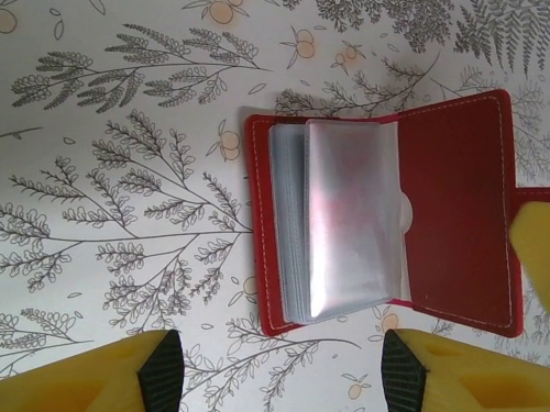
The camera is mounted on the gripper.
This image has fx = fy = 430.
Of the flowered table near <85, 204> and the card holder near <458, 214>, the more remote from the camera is the card holder.
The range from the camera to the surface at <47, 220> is 16.3 centimeters.
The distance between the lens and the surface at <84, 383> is 7.1 centimeters.
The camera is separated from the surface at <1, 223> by 15.6 centimeters.
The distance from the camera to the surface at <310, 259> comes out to 20.0 centimeters.
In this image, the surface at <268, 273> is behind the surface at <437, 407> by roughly 13.8 centimeters.
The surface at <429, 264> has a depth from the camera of 21.5 centimeters.
